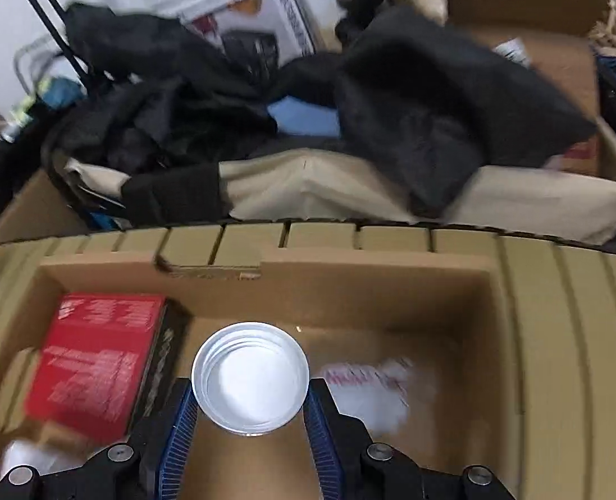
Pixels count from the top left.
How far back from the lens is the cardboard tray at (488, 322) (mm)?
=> Looks like 150 mm.
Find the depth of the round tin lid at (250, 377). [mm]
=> 107 mm.
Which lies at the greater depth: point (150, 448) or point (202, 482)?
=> Point (202, 482) lies farther out.
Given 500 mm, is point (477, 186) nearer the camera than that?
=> yep
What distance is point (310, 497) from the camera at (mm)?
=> Around 153 mm.
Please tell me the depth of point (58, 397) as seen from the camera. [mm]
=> Looks like 169 mm.
